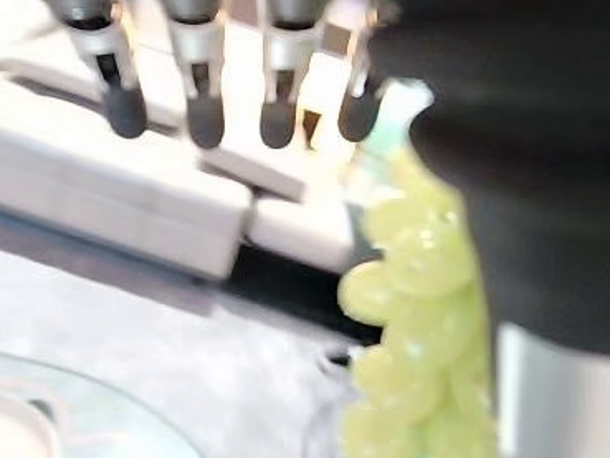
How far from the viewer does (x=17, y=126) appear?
4.621ft

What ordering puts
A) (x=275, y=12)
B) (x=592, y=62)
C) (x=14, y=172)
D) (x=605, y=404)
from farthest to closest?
(x=14, y=172) → (x=275, y=12) → (x=605, y=404) → (x=592, y=62)

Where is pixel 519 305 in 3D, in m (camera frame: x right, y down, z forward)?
(0.036, 0.013, 0.092)

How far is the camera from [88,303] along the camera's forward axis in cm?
132.7

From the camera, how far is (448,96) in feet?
0.237

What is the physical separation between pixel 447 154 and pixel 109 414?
66.7 centimetres

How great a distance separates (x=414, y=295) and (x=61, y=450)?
562mm

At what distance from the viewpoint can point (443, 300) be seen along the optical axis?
146mm

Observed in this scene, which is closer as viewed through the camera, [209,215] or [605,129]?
[605,129]

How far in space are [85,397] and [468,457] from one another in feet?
2.046

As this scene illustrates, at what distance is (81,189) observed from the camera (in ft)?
4.834

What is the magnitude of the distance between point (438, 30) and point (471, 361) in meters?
0.104

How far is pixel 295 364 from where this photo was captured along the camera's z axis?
1.514 meters

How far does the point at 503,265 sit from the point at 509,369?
0.022 metres

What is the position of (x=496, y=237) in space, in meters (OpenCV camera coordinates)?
(0.030, 0.001, 0.086)

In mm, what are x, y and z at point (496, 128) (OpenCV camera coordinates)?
(25, -13, 72)

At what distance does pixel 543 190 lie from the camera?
0.075 metres

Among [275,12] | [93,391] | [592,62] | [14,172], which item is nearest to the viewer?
[592,62]

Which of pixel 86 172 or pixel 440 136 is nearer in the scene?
pixel 440 136

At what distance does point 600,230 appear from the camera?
7.8cm

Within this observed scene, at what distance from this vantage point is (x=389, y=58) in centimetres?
7.2

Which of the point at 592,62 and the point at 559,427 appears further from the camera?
the point at 559,427

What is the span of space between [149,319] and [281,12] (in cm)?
134.8
